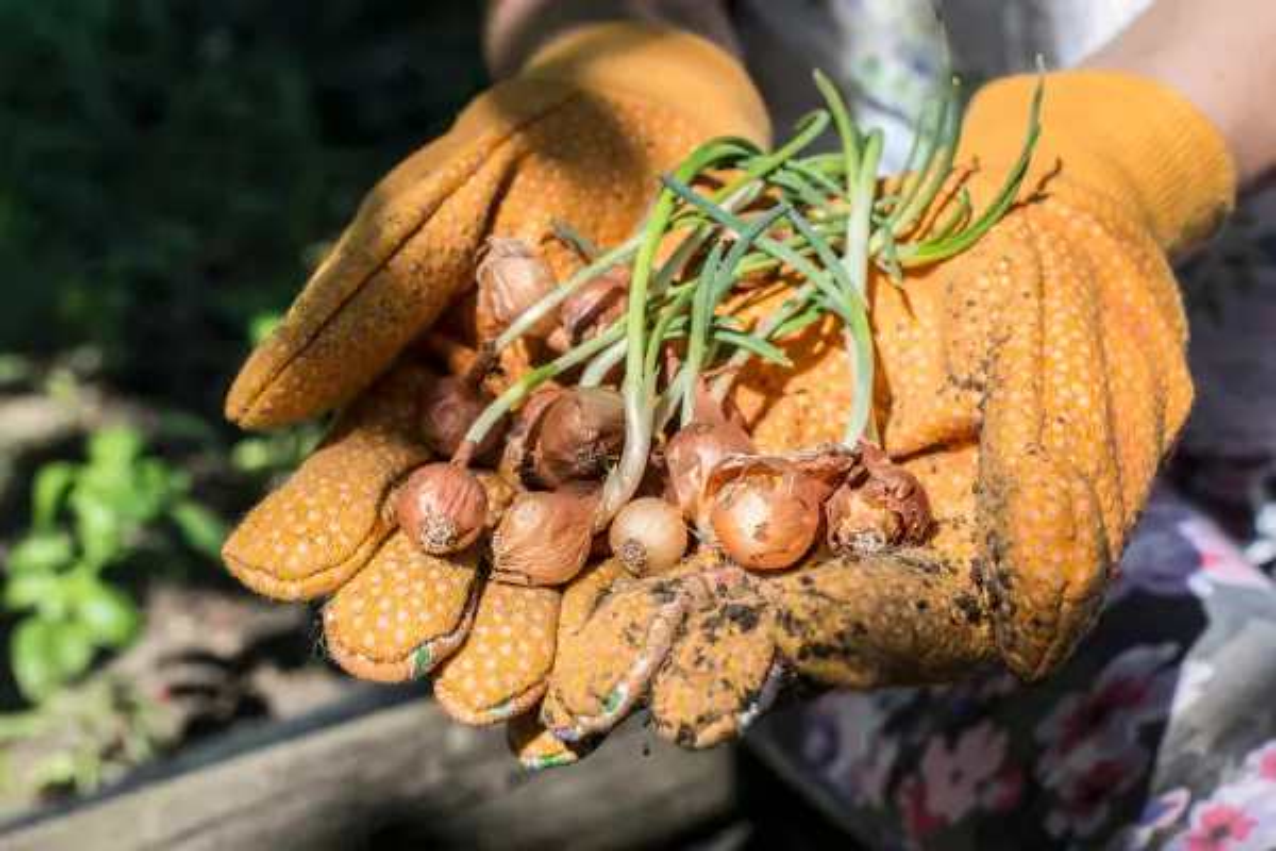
breadth of the orange gardening glove seen at column 970, row 418 (millimeters) ... 99
breadth of the onion bulb seen at column 764, row 511 (millimeters) ... 26
